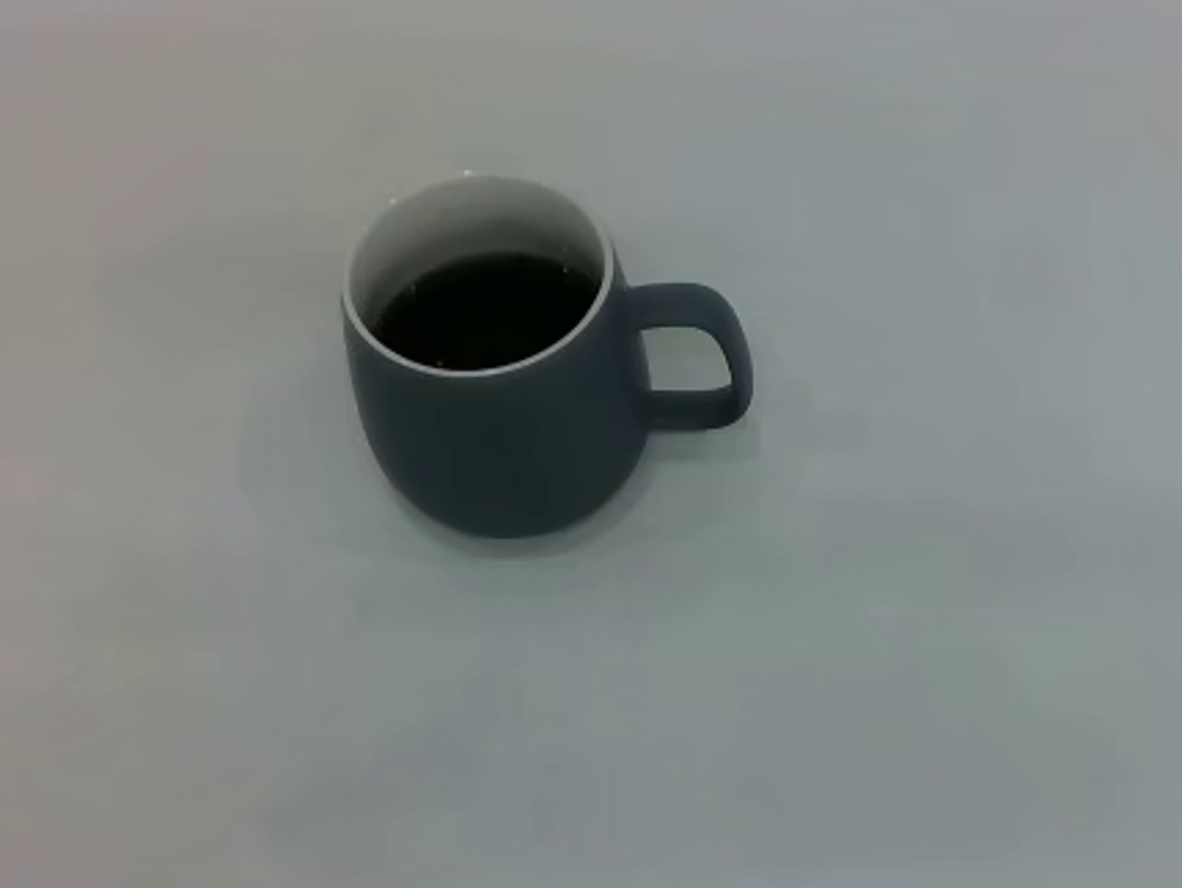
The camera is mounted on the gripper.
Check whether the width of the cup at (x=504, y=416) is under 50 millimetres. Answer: Nope.
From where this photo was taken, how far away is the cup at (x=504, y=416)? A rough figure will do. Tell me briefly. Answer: The cup at (x=504, y=416) lies at roughly 459 millimetres from the camera.
